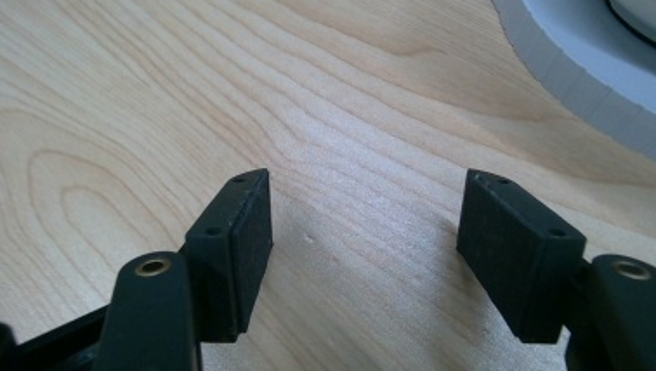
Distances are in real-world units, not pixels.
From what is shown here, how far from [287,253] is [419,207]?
0.04 m

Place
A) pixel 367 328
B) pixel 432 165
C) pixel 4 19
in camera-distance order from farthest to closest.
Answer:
pixel 4 19, pixel 432 165, pixel 367 328

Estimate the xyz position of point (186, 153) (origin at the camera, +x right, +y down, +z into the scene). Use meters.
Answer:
(-0.047, -0.011, 0.127)

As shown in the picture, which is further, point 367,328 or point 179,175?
point 179,175

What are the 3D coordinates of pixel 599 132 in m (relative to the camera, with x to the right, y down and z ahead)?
(0.090, -0.018, 0.123)

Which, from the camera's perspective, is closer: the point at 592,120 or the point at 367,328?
the point at 367,328

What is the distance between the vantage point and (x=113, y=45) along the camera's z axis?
15.6cm

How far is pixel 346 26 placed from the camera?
15.5 centimetres

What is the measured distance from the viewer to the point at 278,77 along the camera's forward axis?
142 millimetres

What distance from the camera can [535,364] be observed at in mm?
90

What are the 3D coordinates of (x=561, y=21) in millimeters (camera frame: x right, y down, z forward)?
(83, -58, 131)

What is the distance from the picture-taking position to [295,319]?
99 millimetres

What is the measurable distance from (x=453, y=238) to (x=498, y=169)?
1.15 inches

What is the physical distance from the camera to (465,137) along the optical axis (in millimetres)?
124

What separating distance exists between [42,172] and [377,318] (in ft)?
0.39

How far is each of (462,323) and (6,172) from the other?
150mm

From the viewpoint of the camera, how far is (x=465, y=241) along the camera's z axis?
10.1 cm

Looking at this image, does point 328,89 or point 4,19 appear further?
point 4,19

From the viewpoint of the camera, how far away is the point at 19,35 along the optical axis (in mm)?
162

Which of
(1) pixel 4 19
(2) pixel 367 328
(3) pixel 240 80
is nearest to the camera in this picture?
(2) pixel 367 328

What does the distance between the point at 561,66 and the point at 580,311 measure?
9.5 centimetres

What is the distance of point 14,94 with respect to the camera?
0.475 feet

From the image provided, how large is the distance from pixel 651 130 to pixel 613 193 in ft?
0.07
